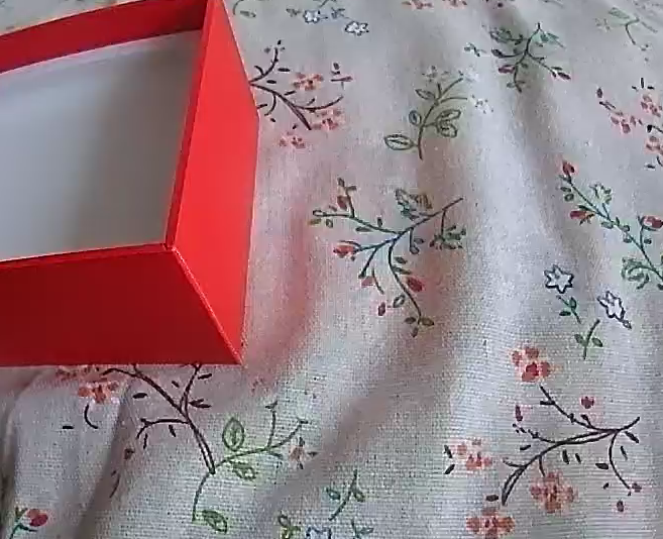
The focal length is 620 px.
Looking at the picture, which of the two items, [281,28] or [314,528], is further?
[281,28]

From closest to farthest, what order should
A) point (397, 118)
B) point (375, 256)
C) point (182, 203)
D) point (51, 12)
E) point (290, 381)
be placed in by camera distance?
point (182, 203) → point (290, 381) → point (375, 256) → point (397, 118) → point (51, 12)

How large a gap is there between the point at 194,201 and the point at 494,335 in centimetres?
8.7

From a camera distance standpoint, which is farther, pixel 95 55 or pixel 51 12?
pixel 51 12

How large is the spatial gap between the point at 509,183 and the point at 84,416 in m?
0.15

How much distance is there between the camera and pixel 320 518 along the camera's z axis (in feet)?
0.46

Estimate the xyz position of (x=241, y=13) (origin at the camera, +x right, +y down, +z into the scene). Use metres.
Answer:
(-0.031, -0.109, 0.246)

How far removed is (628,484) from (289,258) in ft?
0.38

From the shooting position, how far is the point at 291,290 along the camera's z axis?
0.18 metres

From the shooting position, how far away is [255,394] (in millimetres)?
155

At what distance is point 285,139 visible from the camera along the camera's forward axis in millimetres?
210

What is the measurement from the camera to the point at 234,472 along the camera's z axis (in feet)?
0.48

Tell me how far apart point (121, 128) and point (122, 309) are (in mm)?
59

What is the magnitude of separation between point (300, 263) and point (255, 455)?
2.32 inches

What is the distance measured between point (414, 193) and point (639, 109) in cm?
10.5

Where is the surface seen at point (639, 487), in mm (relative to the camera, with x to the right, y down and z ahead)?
(85, 50, 144)

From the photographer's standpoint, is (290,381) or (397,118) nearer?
(290,381)

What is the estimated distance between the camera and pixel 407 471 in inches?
5.77

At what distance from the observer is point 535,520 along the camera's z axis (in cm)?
14.1

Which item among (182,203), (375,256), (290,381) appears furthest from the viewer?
(375,256)

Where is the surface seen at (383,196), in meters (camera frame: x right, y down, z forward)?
(0.017, -0.023, 0.196)

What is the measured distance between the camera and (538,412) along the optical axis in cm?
15.7

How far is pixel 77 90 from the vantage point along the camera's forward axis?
17.6 cm
